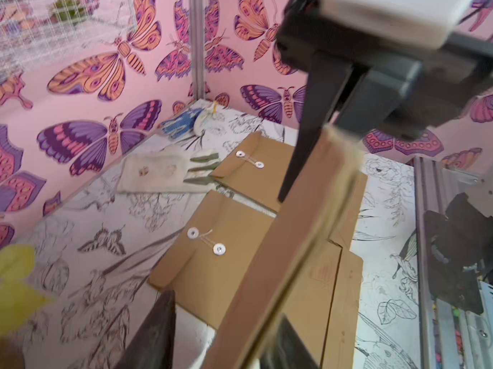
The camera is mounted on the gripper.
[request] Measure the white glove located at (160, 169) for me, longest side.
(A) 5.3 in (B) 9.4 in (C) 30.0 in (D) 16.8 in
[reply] (B) 9.4 in
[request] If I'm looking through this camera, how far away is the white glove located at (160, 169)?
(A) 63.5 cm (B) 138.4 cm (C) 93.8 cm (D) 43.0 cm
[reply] (A) 63.5 cm
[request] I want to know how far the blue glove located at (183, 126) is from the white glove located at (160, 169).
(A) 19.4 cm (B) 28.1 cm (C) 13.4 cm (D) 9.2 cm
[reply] (A) 19.4 cm
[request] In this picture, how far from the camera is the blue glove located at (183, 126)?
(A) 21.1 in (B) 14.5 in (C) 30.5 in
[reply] (C) 30.5 in
